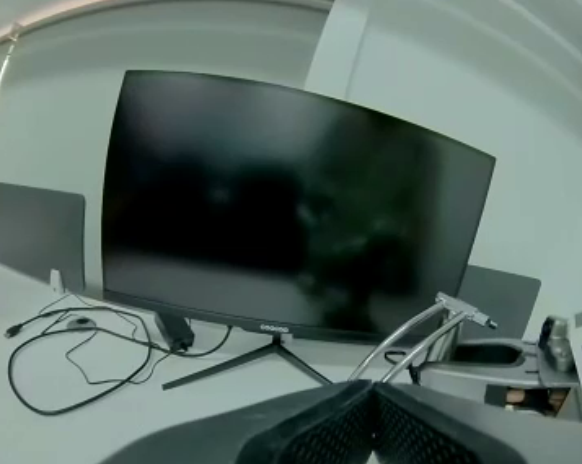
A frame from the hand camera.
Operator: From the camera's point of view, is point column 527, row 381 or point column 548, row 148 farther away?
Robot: point column 548, row 148
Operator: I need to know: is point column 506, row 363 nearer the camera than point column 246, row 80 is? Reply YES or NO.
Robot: YES
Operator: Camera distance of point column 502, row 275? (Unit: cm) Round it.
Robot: 45 centimeters
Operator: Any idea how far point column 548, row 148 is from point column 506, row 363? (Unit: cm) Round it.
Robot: 78 centimeters
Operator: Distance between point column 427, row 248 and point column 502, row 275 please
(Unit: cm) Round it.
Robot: 33 centimeters
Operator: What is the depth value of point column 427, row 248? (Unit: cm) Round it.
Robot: 34 centimeters
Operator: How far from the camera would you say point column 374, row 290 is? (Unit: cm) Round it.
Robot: 36 centimeters
